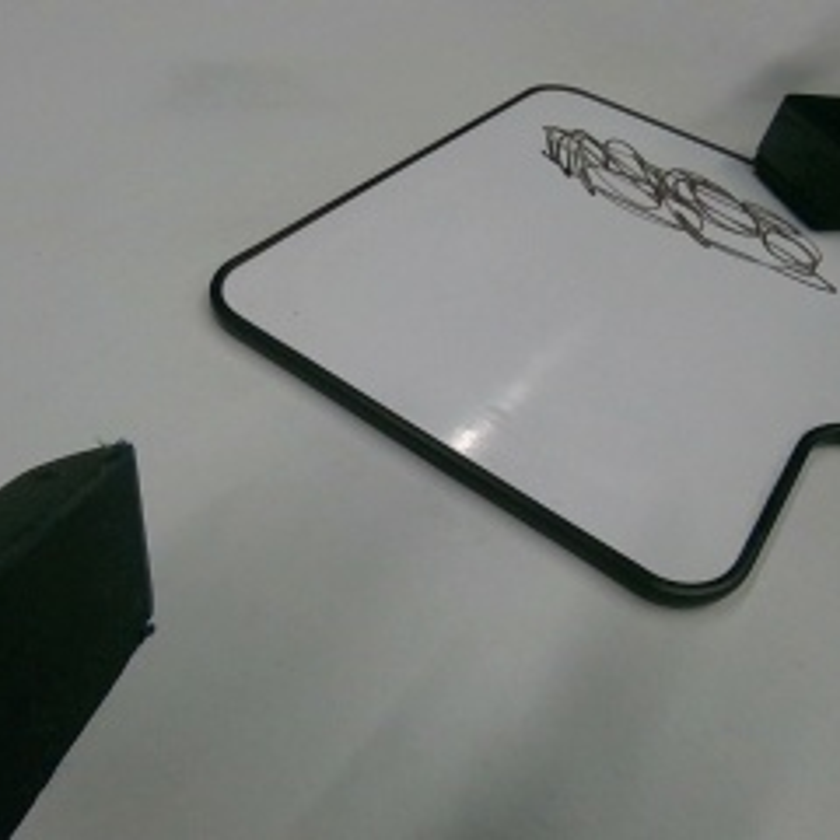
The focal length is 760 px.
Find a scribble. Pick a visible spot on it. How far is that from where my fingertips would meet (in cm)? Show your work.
Where the fingertips would meet: at (513, 470), depth ~ 11.4 cm
Scribble: at (673, 197), depth ~ 27.7 cm
Forward = object depth - fingertip depth = 27.7 - 11.4 = 16.3 cm
Right of the fingertips ~ 7.3 cm
Down from the fingertips ~ -8.9 cm
Straight-line distance = sqrt(forward**2 + right**2 + down**2) = sqrt(16.3**2 + 7.3**2 + (-8.9)**2) = 20.0 cm
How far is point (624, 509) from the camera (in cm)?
18.2
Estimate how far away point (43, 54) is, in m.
0.307
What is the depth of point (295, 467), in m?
0.183
